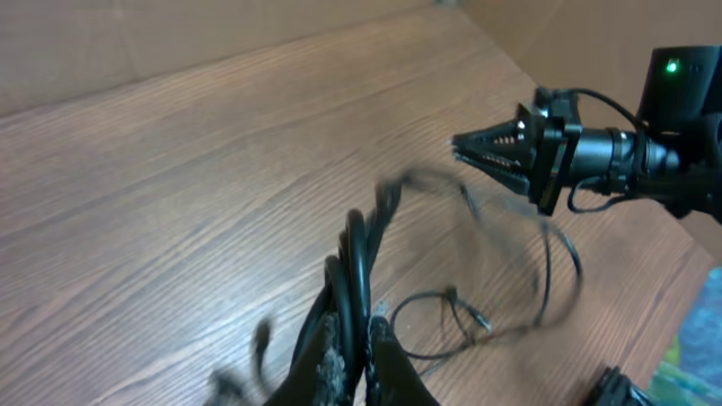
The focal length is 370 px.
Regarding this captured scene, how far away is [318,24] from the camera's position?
2.270ft

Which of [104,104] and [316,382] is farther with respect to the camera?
[104,104]

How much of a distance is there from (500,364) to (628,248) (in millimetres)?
374

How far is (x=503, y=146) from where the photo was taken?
1.091 ft

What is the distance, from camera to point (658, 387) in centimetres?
95.5

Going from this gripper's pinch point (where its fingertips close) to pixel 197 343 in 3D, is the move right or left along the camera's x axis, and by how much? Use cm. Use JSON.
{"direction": "left", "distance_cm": 18.2}

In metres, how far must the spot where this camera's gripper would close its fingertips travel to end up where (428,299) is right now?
0.434

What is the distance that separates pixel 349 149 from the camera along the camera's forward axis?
1.947ft

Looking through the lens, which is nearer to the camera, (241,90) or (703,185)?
(703,185)

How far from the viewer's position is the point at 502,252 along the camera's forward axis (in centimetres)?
58.2

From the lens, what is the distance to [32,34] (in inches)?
16.46

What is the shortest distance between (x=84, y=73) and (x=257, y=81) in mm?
235

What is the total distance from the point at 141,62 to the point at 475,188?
55.5 centimetres

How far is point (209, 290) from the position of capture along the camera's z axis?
435mm

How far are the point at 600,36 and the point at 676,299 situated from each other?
0.508 m

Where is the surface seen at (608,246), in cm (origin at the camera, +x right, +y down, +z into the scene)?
(44.2, 7.7, 65.3)

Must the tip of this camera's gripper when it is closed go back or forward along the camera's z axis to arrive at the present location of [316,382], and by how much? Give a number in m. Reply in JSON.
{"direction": "back", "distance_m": 0.035}

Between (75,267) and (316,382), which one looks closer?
(316,382)

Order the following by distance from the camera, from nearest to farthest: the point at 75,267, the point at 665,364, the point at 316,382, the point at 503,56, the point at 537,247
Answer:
the point at 316,382 < the point at 75,267 < the point at 537,247 < the point at 503,56 < the point at 665,364

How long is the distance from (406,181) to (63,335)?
1.550ft

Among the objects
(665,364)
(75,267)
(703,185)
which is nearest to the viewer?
(703,185)

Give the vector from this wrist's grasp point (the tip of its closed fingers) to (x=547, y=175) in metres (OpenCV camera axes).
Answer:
(0.165, -0.059, 0.227)

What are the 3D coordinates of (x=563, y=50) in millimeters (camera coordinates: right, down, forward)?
(427, -325, 771)

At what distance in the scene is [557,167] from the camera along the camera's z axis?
0.316 meters

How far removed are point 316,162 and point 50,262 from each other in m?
0.344

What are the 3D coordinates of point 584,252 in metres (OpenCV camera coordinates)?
(0.386, 0.084, 0.631)

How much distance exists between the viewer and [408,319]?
1.597 feet
